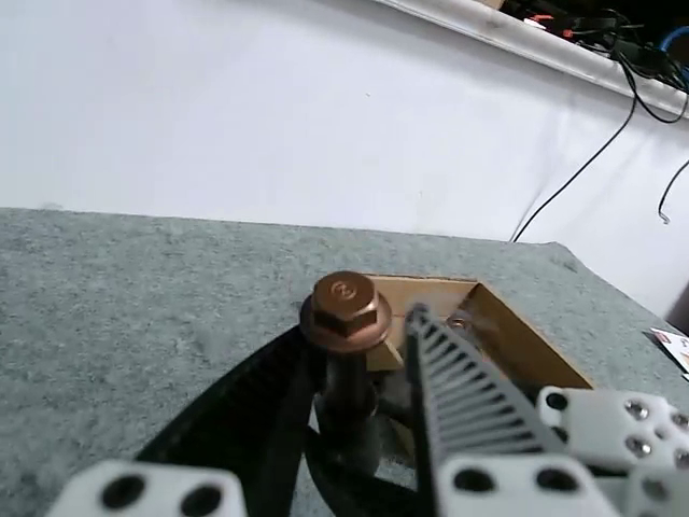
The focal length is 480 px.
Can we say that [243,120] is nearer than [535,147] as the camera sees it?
Yes

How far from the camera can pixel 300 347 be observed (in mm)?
124

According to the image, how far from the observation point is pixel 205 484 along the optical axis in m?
0.074

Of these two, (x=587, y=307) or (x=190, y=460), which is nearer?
(x=190, y=460)

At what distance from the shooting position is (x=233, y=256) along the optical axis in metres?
0.431

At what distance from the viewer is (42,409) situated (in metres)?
0.241

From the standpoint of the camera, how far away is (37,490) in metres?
0.206

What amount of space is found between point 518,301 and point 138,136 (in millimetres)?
416

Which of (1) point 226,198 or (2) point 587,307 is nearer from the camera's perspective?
(1) point 226,198

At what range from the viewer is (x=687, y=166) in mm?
814

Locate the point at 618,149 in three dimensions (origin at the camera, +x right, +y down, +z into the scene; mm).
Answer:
(399, -159, 710)

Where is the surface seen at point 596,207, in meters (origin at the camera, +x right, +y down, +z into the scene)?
(0.396, -0.080, 0.764)

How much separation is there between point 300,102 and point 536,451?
0.431 meters

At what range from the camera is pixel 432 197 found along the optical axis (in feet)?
2.005

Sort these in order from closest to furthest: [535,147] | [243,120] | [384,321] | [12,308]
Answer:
[384,321]
[12,308]
[243,120]
[535,147]

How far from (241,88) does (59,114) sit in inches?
5.74

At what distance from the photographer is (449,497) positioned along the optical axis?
0.071 meters

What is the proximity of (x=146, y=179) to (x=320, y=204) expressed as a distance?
182 millimetres

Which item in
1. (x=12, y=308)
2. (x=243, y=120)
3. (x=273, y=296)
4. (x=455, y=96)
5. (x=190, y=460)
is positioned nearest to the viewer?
(x=190, y=460)

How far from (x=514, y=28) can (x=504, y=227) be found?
0.295 m

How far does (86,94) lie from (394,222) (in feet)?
1.167

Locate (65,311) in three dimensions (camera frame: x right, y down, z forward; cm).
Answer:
(-17.6, 3.4, 30.7)

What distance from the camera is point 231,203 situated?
48.4 centimetres
